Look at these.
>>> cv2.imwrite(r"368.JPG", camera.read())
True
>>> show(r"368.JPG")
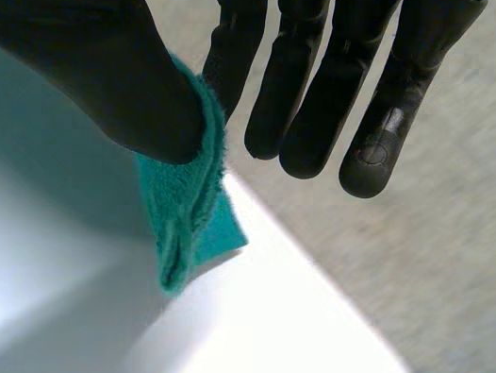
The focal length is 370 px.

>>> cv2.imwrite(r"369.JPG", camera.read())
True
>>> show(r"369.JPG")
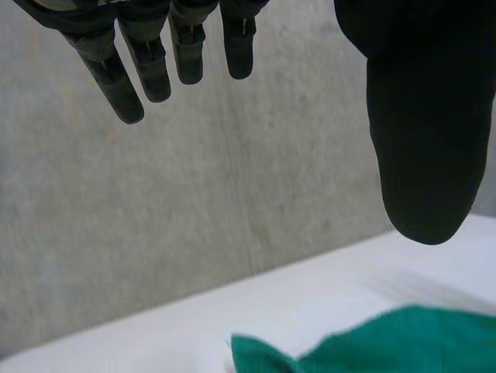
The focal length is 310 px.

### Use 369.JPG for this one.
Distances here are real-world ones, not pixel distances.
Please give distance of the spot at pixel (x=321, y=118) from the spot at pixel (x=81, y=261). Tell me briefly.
Around 642 mm.

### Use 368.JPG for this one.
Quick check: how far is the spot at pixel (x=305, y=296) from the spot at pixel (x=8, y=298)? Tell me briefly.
Roughly 393 mm.

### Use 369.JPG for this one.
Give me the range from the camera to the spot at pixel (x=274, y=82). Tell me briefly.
Roughly 727 mm from the viewpoint.

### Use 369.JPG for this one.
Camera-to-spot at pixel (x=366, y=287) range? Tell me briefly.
644 mm or so.

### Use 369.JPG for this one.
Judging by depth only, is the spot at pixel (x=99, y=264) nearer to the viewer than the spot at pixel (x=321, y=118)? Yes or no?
yes

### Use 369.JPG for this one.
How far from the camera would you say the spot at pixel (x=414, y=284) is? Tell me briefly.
That's 629 mm.

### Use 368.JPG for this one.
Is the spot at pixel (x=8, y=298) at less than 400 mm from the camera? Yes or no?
yes

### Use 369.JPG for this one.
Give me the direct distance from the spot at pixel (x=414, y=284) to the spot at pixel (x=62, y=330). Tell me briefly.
I'd say 739 mm.

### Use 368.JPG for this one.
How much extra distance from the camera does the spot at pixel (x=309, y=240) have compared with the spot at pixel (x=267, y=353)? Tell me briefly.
205 mm.

